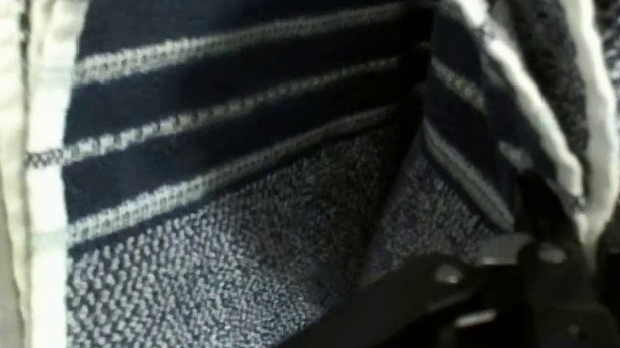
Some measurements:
Prompt: Which is nearer to us in this shot, pixel <322, 101> or pixel <598, 185>?
Response: Pixel <598, 185>.

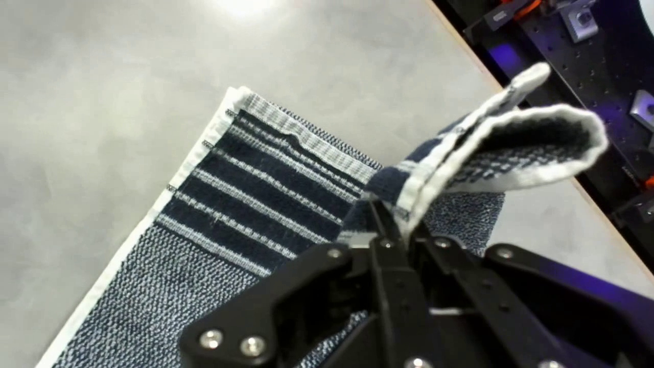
Prompt: Which is nearer to us in this shot, pixel <75, 170> or the dark robot mount near <573, 76>?
Response: Pixel <75, 170>.

